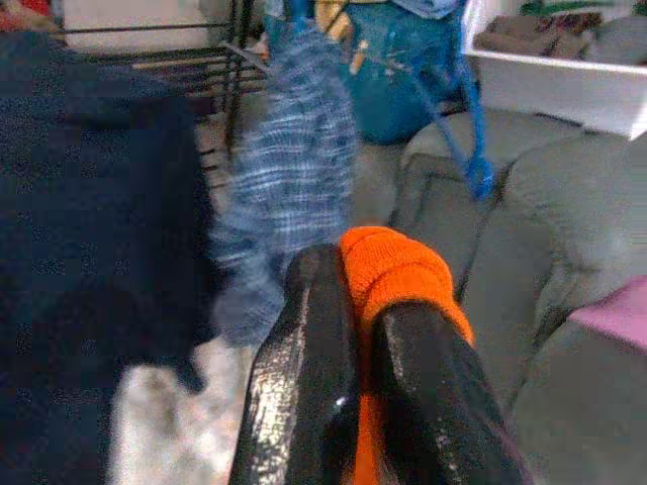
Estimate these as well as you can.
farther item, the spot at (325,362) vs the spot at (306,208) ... The spot at (306,208).
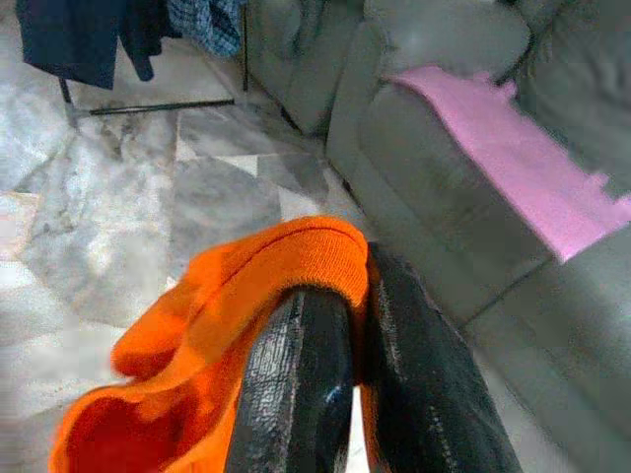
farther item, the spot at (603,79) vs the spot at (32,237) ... The spot at (603,79).
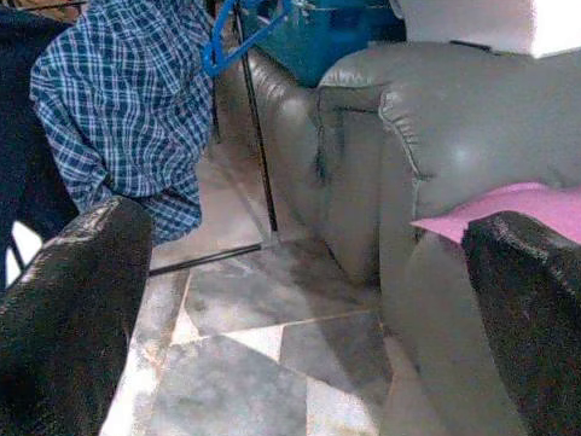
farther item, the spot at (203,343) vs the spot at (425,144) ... The spot at (203,343).
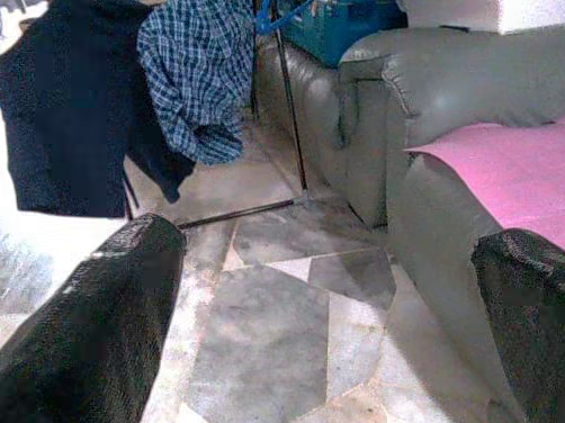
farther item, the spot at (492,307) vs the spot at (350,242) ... The spot at (350,242).
